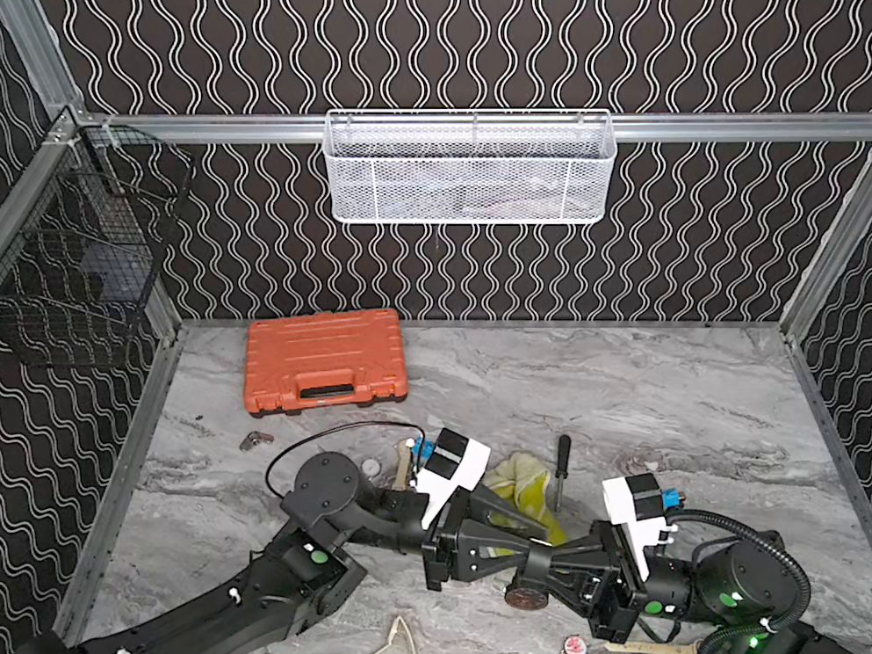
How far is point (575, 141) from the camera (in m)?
0.94
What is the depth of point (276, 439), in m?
1.07
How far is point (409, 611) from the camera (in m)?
0.90
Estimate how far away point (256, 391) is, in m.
1.07
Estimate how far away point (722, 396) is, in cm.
114.0
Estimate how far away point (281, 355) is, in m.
1.13
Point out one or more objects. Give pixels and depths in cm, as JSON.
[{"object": "yellow strap red dial watch", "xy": [574, 648], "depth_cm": 85.7}, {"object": "black wire basket", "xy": [68, 273], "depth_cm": 96.0}, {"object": "red plastic tool case", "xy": [355, 359], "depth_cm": 112.7}]
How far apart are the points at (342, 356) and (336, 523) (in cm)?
59.6
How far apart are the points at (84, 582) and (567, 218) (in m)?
0.88
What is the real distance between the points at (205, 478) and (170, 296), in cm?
39.4
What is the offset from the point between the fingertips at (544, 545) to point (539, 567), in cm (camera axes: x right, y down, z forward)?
-0.7, 1.5, -2.0
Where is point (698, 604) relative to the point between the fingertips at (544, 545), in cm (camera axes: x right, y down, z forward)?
14.2, 5.4, 0.3
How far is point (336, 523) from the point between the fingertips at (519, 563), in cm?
17.2
